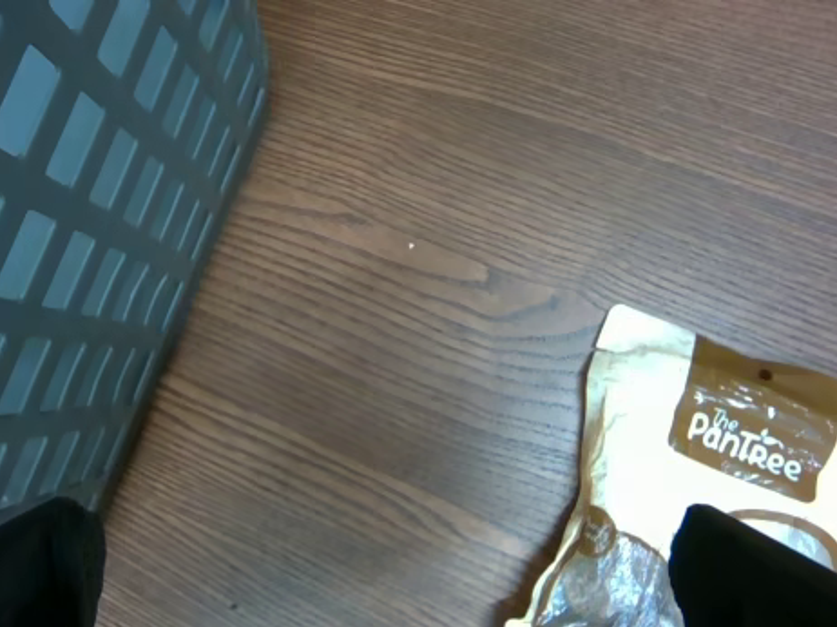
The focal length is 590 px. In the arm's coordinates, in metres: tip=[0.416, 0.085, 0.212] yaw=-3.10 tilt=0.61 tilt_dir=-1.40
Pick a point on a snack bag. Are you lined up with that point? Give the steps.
Snack bag: at (729, 432)
Spot straight below the gripper: (410, 451)
Offset right in the image ~ 0.150 m
Offset up in the image ~ 0.012 m
Image right, in the arm's axes = (cos(yaw), sin(yaw)) = (cos(-3.10), sin(-3.10)) = (-0.999, -0.042)
Image up, in the arm's axes = (-sin(yaw), cos(yaw)) = (0.042, -0.999)
Move = offset right * image right + offset up * image up = 0.150 * (-0.999, -0.042) + 0.012 * (0.042, -0.999) = (-0.149, -0.018) m
New position = tip + move = (0.416, 0.085) + (-0.149, -0.018) = (0.267, 0.067) m
Distance to move = sqrt((-0.149)**2 + (-0.018)**2) = 0.150 m
Lined up (within 0.02 m)? 0.150 >= 0.02, so no
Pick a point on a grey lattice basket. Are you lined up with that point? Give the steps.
Grey lattice basket: at (24, 129)
Spot straight below the gripper: (410, 451)
Offset right in the image ~ -0.094 m
Offset up in the image ~ 0.092 m
Image right, in the arm's axes = (cos(yaw), sin(yaw)) = (cos(-3.10), sin(-3.10)) = (-0.999, -0.042)
Image up, in the arm's axes = (-sin(yaw), cos(yaw)) = (0.042, -0.999)
Move = offset right * image right + offset up * image up = -0.094 * (-0.999, -0.042) + 0.092 * (0.042, -0.999) = (0.098, -0.088) m
New position = tip + move = (0.416, 0.085) + (0.098, -0.088) = (0.514, -0.003) m
Distance to move = sqrt(0.098**2 + (-0.088)**2) = 0.132 m
Lined up (within 0.02 m)? 0.132 >= 0.02, so no
